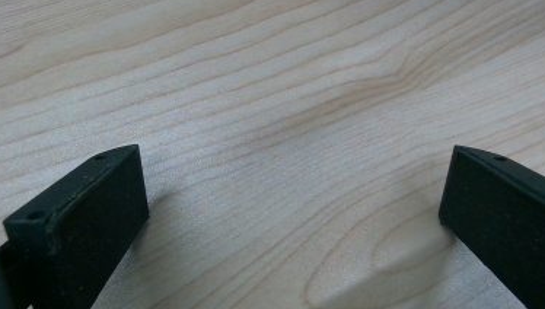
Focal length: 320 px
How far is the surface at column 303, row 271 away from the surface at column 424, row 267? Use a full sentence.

The surface at column 424, row 267 lies at a distance from the surface at column 303, row 271 of about 1.4in.

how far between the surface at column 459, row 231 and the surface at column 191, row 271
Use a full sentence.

The segment joining the surface at column 459, row 231 and the surface at column 191, row 271 has a length of 2.9in.

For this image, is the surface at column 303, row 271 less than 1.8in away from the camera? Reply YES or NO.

NO

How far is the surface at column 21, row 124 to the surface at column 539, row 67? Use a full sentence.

A straight line from the surface at column 21, row 124 to the surface at column 539, row 67 would be 7.6in long.

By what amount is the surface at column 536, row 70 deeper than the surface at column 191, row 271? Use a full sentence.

The surface at column 536, row 70 is more remote from the camera than the surface at column 191, row 271 by 1.3in.

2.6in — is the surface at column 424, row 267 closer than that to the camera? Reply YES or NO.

NO

